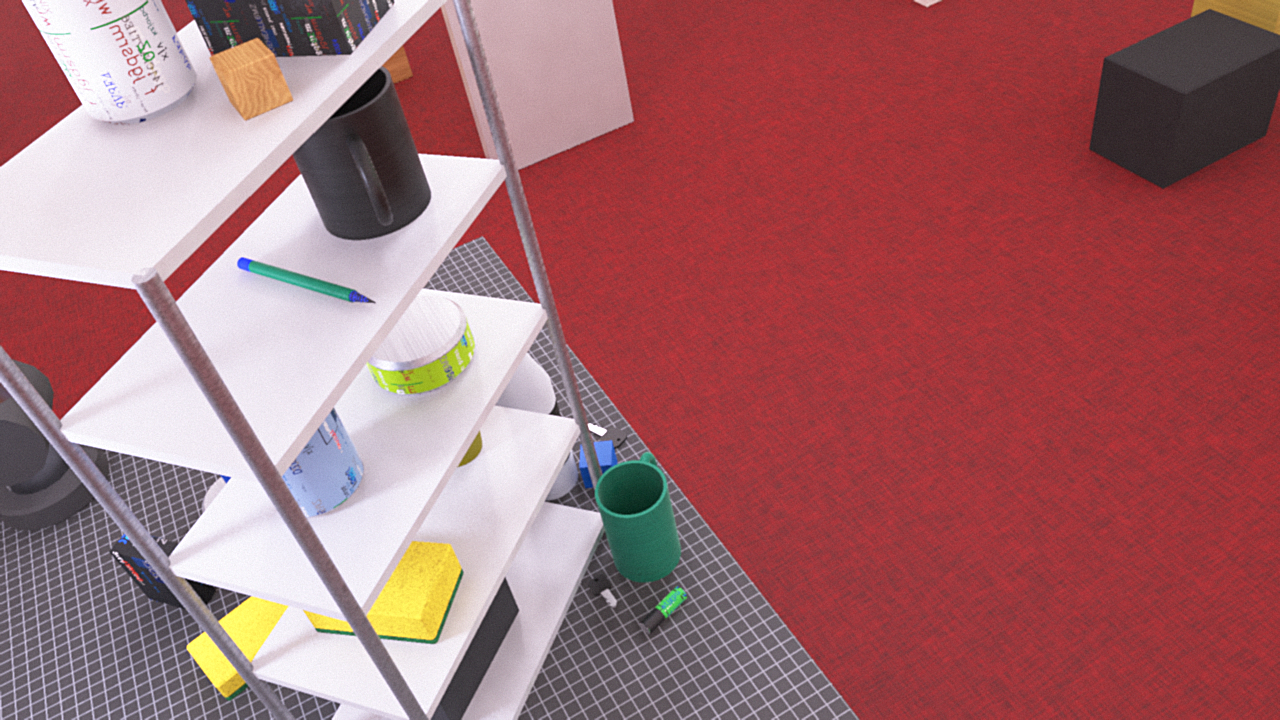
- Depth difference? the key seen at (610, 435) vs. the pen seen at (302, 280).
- Looks like 0.455 m.
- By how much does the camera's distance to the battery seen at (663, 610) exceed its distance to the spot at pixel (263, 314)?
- The battery seen at (663, 610) sits 0.280 m further back.
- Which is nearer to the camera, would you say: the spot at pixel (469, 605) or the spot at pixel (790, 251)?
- That's the spot at pixel (469, 605).
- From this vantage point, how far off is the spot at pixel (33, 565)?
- Looks like 1.128 m.
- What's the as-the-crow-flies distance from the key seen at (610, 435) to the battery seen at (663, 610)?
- Close to 0.240 m.
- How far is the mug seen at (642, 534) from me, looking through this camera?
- It's roughly 0.939 m from the lens.
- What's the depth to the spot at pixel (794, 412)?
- It's about 2.022 m away.
